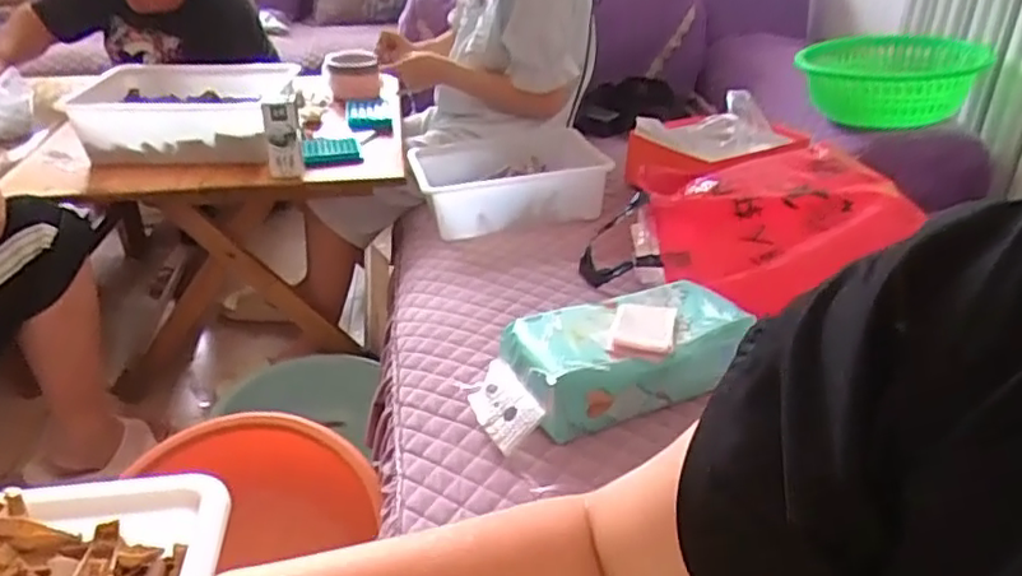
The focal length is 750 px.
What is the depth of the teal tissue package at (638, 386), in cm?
87.8
